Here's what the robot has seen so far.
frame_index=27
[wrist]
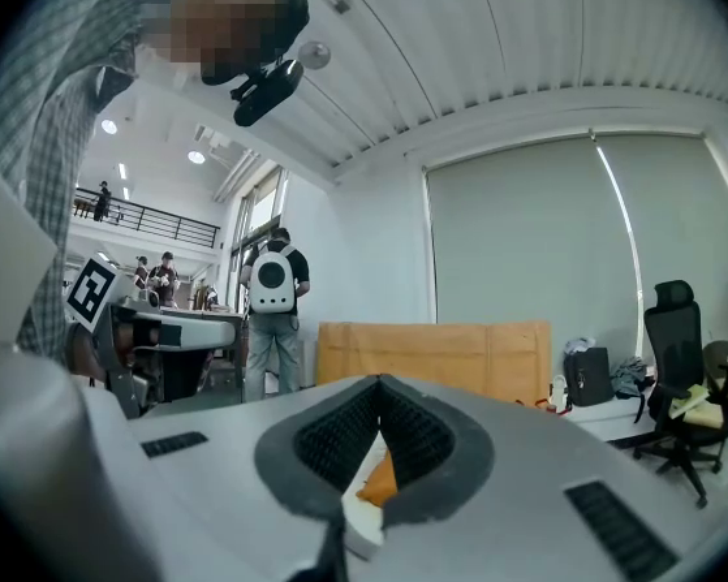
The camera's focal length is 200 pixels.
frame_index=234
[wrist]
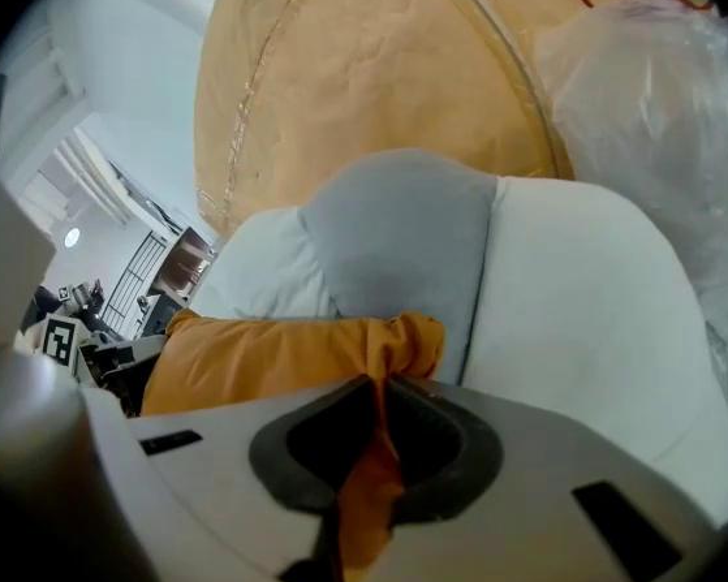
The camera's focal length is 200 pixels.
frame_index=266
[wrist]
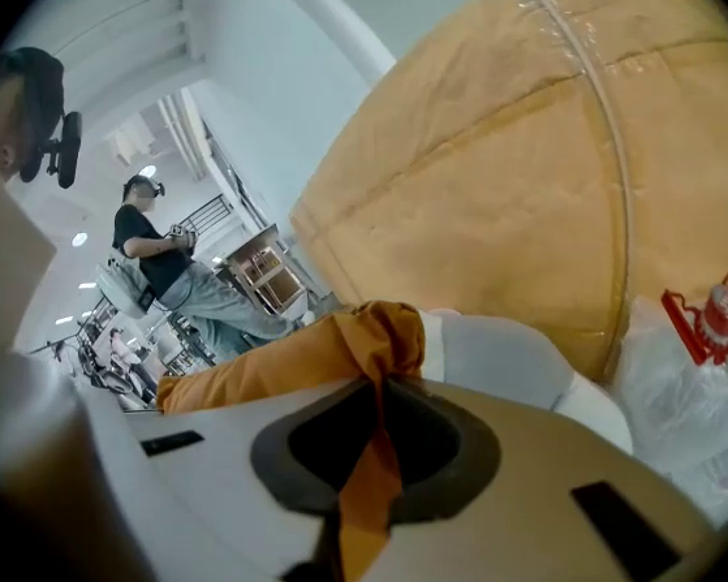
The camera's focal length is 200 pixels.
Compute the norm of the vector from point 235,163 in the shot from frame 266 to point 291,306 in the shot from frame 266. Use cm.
185

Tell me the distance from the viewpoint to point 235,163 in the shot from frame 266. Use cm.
187

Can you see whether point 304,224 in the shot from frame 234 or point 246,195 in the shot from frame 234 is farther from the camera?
point 246,195 in the shot from frame 234

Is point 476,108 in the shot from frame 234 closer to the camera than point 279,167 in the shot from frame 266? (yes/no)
yes

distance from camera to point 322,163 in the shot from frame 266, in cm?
69

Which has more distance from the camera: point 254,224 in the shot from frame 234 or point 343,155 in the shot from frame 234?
point 343,155 in the shot from frame 234

